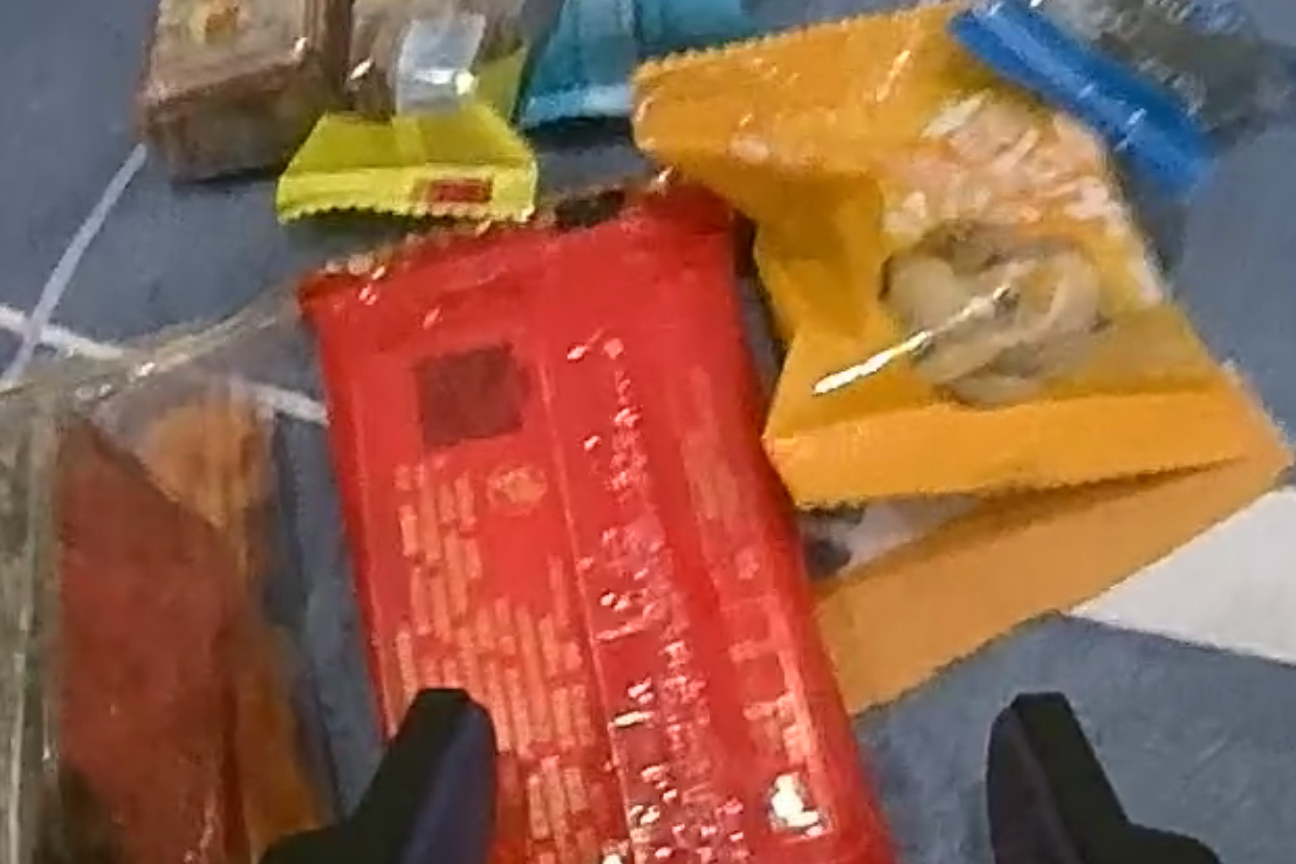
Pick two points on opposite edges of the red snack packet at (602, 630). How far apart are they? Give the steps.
True size: about 5.2 cm
Endpoints: (371, 675), (808, 591)
Apparent size = sqrt((808 - 371)^2 + (675 - 591)^2) = 445 px
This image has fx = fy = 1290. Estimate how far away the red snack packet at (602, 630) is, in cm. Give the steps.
Distance = focal length * true size / apparent size = 1290 * 5.2 / 445 = 15.1 cm
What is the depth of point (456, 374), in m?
0.162
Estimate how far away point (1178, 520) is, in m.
0.160
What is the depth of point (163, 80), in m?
0.180
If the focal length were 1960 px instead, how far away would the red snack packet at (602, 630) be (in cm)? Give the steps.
Distance = focal length * true size / apparent size = 1960 * 5.2 / 445 = 22.9 cm
